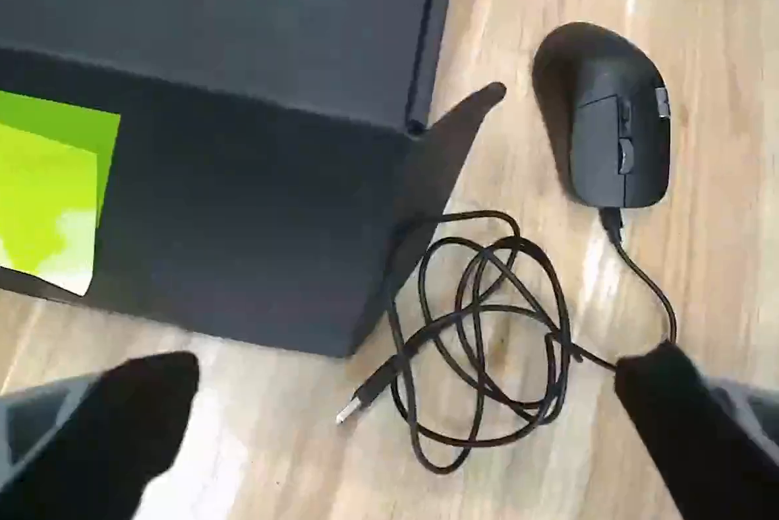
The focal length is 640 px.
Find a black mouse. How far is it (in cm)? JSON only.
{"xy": [599, 91], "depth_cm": 35.2}
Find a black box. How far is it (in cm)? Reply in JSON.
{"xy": [265, 68], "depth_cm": 19.0}
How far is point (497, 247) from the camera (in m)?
0.326
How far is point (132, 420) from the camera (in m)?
0.090
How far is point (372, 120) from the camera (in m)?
0.190
